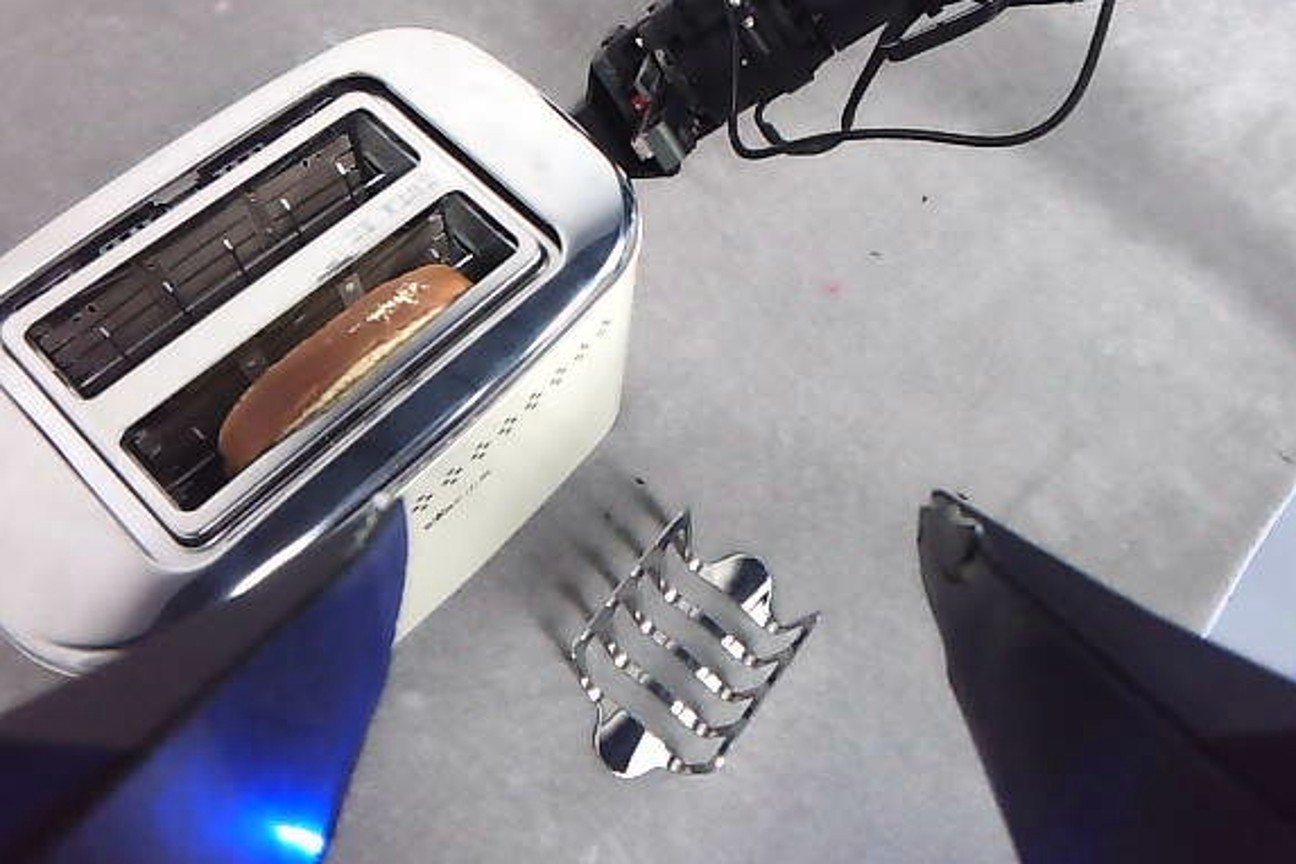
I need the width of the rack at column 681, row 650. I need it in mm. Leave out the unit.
87
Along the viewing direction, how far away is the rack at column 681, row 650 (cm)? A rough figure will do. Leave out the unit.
48
